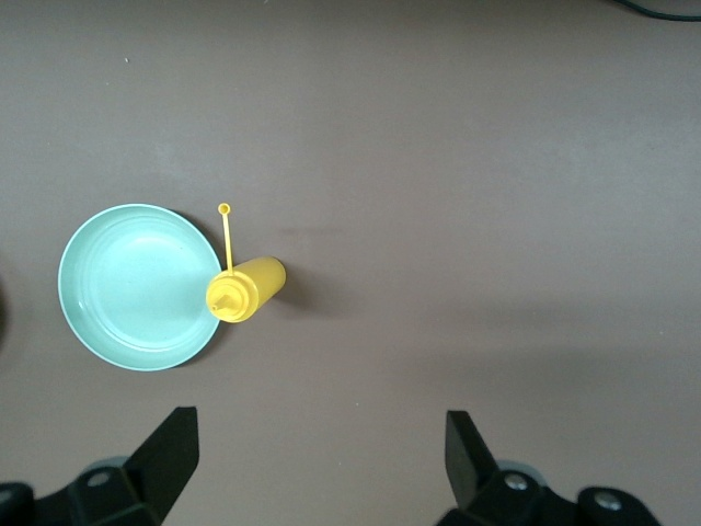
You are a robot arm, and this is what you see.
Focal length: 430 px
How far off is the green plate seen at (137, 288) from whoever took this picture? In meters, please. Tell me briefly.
The green plate seen at (137, 288) appears at a camera distance of 0.514 m.
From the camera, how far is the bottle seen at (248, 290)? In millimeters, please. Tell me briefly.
In this image, the depth of the bottle seen at (248, 290) is roughly 370 mm.
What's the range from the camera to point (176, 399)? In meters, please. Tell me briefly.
In camera coordinates, point (176, 399) has a depth of 0.534 m.
